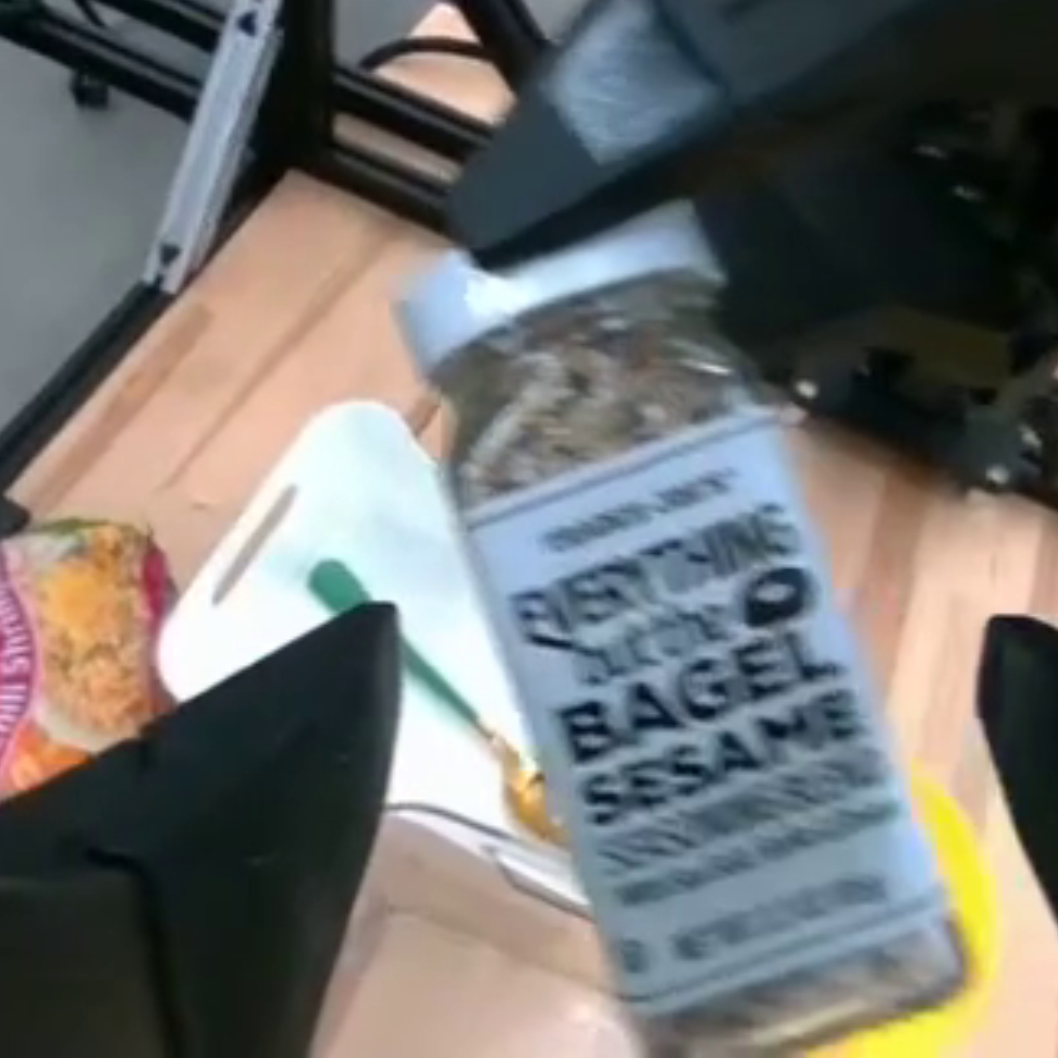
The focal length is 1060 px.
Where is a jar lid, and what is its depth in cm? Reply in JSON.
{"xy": [462, 302], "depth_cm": 12.9}
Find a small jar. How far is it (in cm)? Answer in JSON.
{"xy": [769, 896], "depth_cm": 12.3}
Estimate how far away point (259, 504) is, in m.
0.40
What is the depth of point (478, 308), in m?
0.13
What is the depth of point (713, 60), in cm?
11.8
